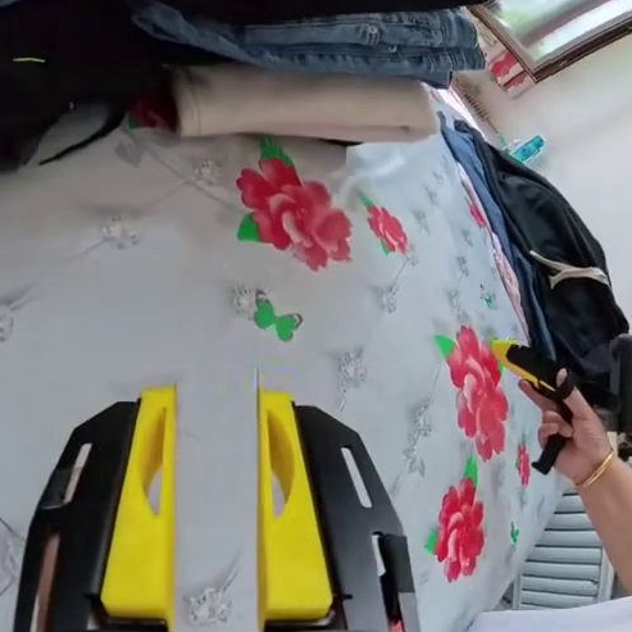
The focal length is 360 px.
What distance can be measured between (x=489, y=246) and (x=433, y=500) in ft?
2.16

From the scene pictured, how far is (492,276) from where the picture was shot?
0.78 m

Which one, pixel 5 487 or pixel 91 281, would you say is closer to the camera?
pixel 5 487

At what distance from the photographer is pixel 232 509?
22.3 centimetres

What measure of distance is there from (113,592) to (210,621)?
0.21 metres

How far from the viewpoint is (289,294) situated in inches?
13.25

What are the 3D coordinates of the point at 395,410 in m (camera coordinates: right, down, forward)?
(0.088, 0.098, 0.380)

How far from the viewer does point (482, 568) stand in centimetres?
42.1

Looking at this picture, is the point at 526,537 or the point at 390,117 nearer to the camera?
the point at 390,117

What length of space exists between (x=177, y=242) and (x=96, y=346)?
112mm

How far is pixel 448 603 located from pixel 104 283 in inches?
20.11

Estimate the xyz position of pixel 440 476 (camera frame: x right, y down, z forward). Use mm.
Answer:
(158, 183, 401)

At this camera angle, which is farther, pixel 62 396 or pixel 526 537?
pixel 526 537

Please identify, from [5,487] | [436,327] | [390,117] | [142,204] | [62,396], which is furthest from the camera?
[436,327]

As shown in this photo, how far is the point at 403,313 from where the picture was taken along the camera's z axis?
457 mm

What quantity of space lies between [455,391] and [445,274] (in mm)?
200

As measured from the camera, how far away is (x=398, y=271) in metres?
0.49

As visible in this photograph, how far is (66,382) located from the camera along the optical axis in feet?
0.60

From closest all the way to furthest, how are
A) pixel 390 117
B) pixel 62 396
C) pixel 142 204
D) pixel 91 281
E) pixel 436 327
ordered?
pixel 62 396 < pixel 91 281 < pixel 142 204 < pixel 390 117 < pixel 436 327

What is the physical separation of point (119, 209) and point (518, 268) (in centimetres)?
91.9

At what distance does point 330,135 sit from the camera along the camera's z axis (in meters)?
0.41

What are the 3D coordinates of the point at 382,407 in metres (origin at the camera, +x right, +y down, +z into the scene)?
(0.071, 0.091, 0.367)

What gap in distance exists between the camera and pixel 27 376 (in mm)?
166
